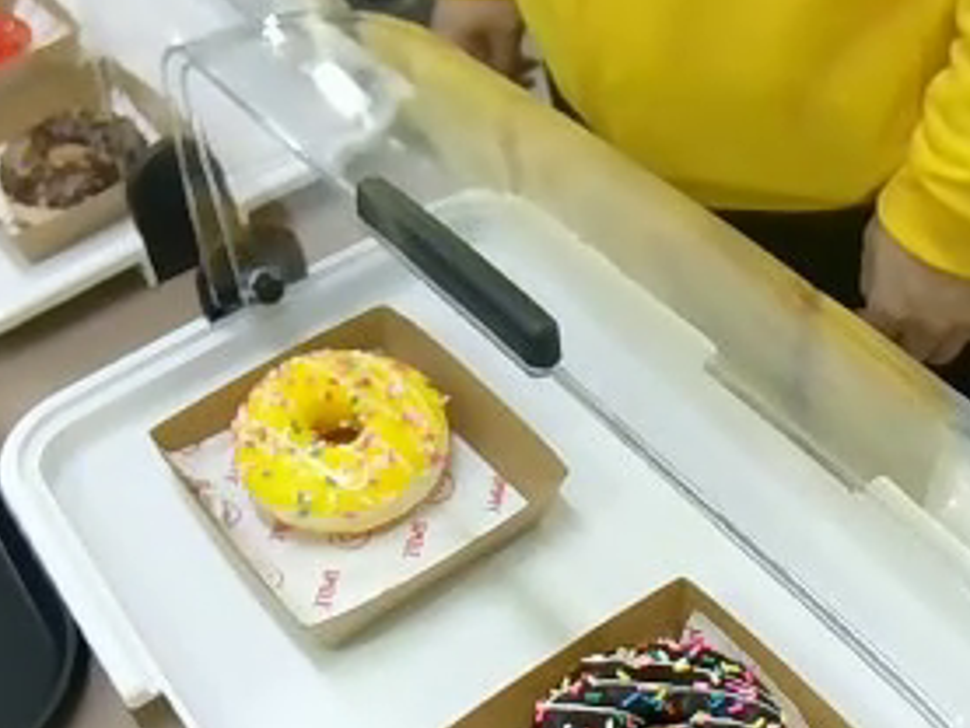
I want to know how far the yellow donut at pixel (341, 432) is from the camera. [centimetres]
58 centimetres.
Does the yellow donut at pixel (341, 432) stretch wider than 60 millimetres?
Yep.
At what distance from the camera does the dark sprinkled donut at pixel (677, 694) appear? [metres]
0.46 metres.
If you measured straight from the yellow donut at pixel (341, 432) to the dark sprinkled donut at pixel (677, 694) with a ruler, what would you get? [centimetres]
21 centimetres.
